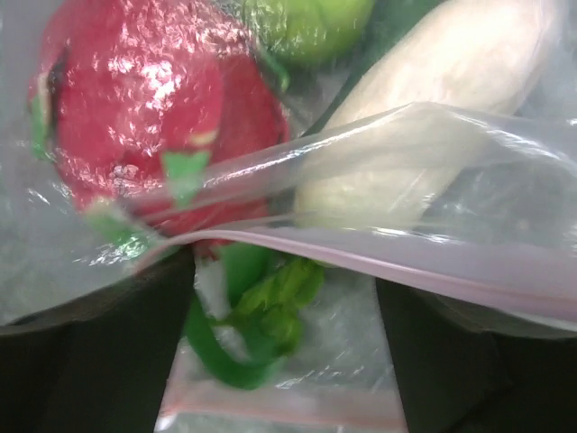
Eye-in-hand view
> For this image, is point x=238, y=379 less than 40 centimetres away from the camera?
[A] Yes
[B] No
A
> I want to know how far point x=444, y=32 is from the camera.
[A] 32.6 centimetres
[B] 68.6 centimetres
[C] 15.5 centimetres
C
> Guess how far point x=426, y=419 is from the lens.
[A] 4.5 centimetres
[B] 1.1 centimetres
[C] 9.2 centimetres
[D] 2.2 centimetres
C
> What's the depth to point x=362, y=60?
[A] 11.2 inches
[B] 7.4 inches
B
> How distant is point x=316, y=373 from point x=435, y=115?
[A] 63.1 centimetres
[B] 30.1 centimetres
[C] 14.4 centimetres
C
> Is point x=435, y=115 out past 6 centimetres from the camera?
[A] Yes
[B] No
A
